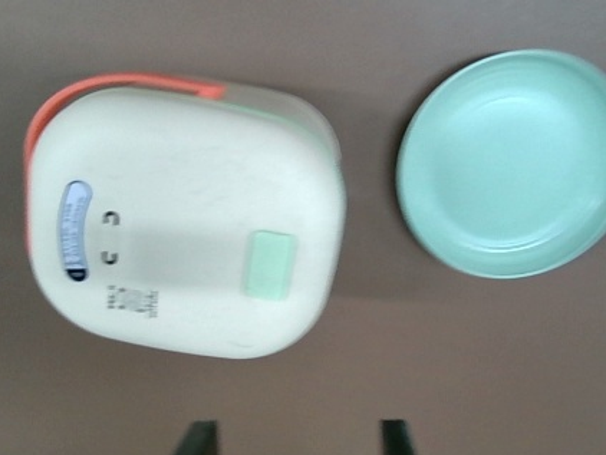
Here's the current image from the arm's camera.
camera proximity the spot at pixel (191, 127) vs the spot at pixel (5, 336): The spot at pixel (191, 127)
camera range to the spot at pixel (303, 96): 47.8cm
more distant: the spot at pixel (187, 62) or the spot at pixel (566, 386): The spot at pixel (566, 386)
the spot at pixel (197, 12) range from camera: 46.1cm
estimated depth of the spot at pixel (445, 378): 56.4cm
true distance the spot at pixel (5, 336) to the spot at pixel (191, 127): 39.7cm
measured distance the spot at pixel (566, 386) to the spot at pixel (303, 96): 40.0cm
